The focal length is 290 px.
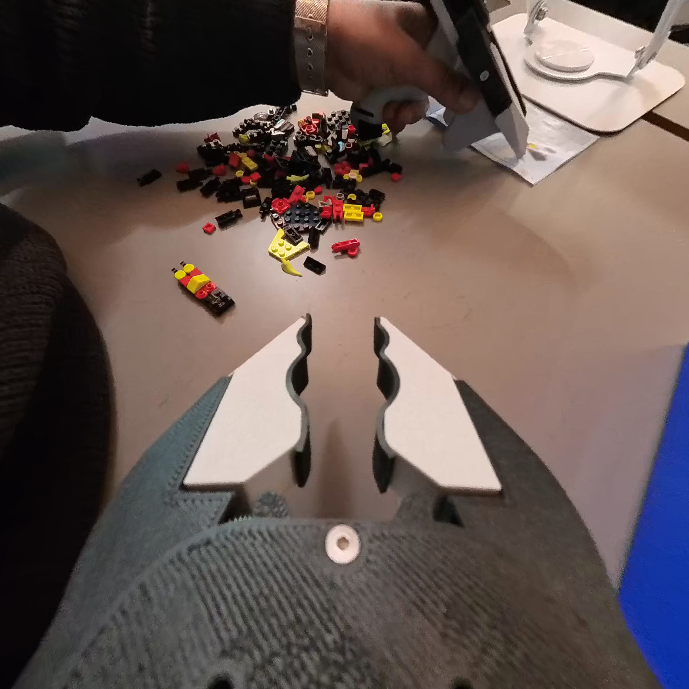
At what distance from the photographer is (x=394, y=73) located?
234 mm

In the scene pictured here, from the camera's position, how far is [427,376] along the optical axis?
9.4cm

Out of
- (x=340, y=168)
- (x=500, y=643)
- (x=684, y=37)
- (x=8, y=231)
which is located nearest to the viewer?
(x=500, y=643)

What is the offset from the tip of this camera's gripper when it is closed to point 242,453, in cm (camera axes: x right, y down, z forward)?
(-2.5, 4.1, -8.3)

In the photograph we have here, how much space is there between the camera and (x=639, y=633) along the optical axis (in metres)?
0.12

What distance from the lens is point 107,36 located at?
0.20 meters

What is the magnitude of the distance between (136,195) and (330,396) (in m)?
0.26

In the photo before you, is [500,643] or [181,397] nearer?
[500,643]

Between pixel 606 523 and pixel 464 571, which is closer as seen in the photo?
pixel 464 571

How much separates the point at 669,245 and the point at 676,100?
0.22 metres

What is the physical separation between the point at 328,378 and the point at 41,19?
1.018 ft

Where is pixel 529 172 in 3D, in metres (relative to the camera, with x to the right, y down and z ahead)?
(0.172, -0.160, 0.269)

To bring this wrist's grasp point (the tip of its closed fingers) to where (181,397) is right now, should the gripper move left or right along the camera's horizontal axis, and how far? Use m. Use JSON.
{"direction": "left", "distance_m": 0.106}

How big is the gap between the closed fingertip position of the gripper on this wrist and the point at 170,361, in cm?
13.2

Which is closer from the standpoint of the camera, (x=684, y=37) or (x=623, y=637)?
(x=623, y=637)

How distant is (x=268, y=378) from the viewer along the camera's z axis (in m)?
0.09

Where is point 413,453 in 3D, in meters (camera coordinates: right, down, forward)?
(0.017, 0.026, 0.070)

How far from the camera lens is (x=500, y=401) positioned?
18.4cm

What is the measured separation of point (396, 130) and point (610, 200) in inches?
7.99

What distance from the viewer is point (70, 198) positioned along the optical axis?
26.6 centimetres

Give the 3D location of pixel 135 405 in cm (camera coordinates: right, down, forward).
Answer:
(-13.6, 3.9, 18.7)

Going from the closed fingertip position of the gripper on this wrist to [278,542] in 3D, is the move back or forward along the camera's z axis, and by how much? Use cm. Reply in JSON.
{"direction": "back", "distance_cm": 10.3}

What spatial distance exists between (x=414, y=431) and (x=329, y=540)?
34 mm

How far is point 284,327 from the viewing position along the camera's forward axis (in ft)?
0.69

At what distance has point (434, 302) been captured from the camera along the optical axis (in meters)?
0.21

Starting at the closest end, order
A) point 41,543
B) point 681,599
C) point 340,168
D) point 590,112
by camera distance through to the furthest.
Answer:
1. point 681,599
2. point 41,543
3. point 340,168
4. point 590,112

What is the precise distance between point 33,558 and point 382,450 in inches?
7.34
